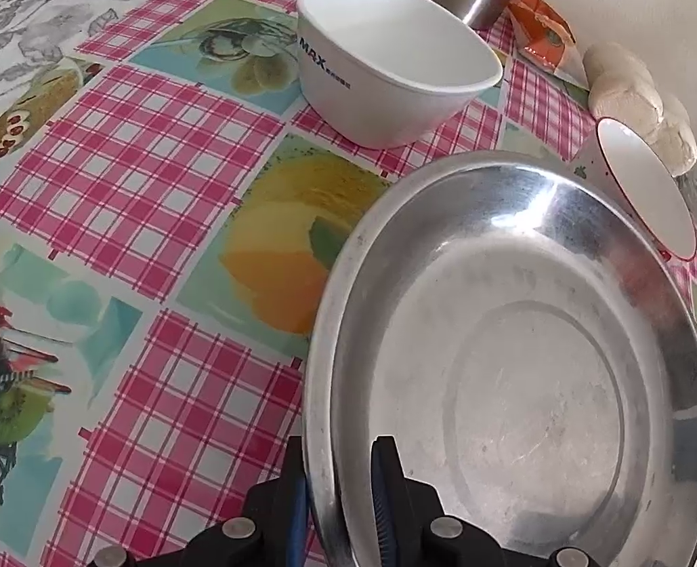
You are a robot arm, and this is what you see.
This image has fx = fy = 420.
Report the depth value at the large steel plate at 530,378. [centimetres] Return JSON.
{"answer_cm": 16.5}
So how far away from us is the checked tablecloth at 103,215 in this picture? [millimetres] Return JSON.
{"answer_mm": 169}
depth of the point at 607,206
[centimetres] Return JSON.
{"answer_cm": 18.2}
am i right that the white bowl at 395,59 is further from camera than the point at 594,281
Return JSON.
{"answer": true}
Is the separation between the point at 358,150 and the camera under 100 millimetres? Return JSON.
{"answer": false}
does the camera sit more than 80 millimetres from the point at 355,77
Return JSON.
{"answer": true}
